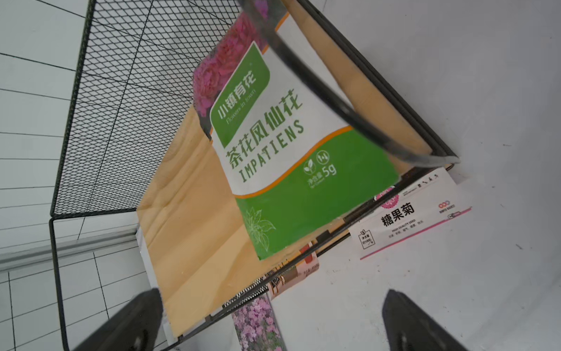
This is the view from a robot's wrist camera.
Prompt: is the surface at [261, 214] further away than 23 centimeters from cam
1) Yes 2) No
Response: 2

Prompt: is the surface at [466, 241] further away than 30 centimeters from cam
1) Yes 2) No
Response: 2

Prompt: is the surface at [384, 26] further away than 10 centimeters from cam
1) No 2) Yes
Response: 2

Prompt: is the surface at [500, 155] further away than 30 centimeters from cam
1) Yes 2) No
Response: 2

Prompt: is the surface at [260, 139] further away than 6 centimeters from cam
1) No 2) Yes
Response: 2

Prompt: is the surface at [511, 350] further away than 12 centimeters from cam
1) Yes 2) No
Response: 1

